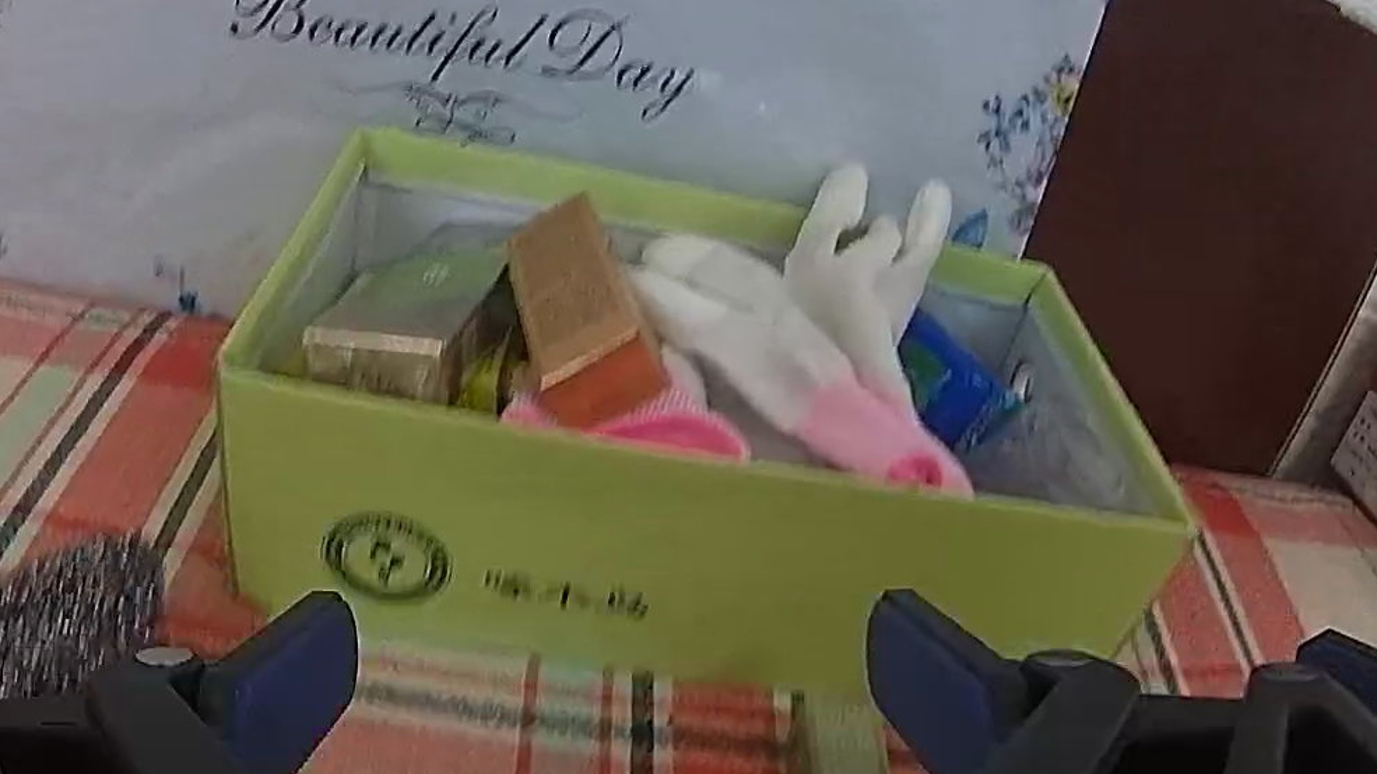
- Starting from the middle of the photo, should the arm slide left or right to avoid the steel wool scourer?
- Right.
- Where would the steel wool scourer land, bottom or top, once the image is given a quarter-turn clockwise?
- Top.
